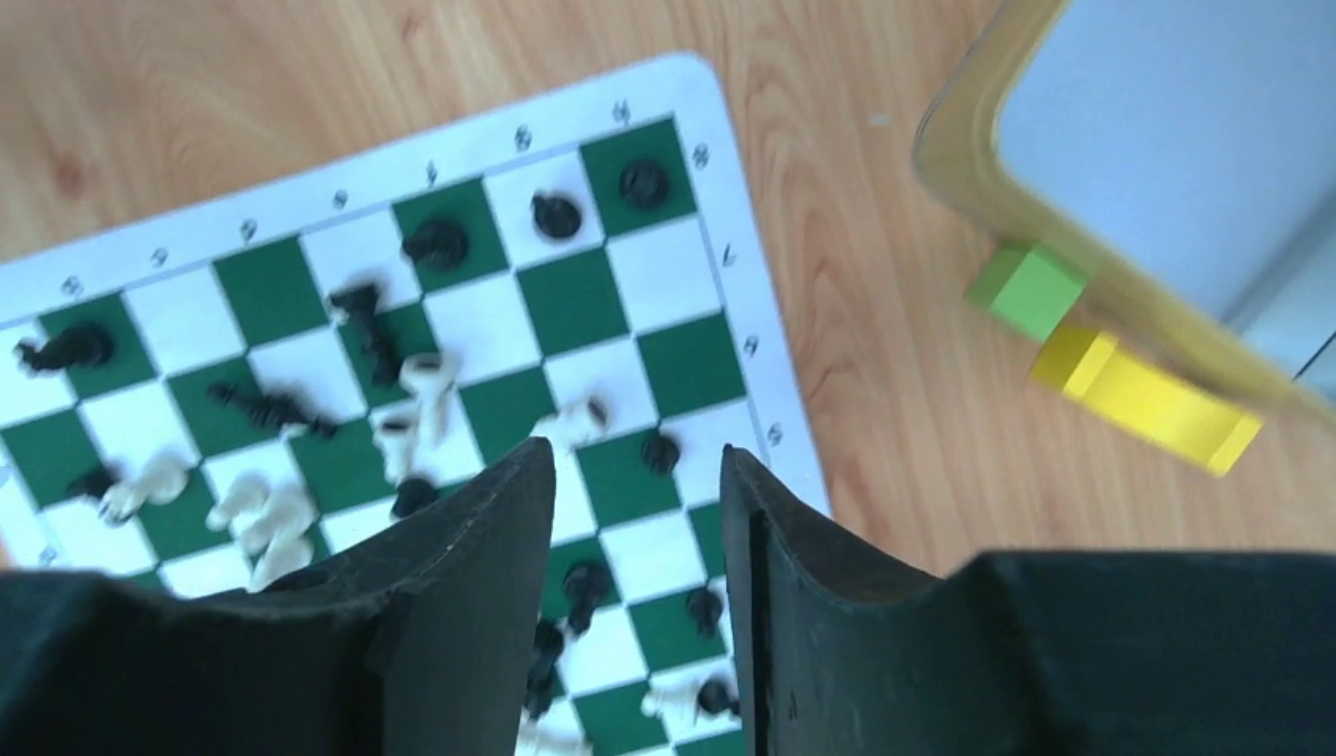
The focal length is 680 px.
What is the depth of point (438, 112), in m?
0.25
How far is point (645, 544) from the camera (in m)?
0.28
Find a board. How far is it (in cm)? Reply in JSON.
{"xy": [624, 314], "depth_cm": 26.2}
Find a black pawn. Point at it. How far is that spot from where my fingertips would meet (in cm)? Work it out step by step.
Where the fingertips would meet: at (634, 456), depth ~ 14.9 cm
Black pawn: at (642, 181), depth ~ 24.8 cm
Ahead = object depth - fingertip depth = 24.8 - 14.9 = 9.9 cm
Right of the fingertips ~ -0.1 cm
Down from the fingertips ~ -8.8 cm
Straight-line distance = sqrt(ahead**2 + right**2 + down**2) = sqrt(9.9**2 + (-0.1)**2 + (-8.8)**2) = 13.2 cm
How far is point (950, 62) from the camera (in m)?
0.24
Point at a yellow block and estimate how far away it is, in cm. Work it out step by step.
Location: (1125, 389)
Opposite edges: (1128, 428), (1160, 371)
Apparent size = sqrt((1160 - 1128)**2 + (428 - 371)**2) = 65 px
True size ~ 2.5 cm
Depth = focal length * true size / apparent size = 680 * 2.5 / 65 = 26.2 cm
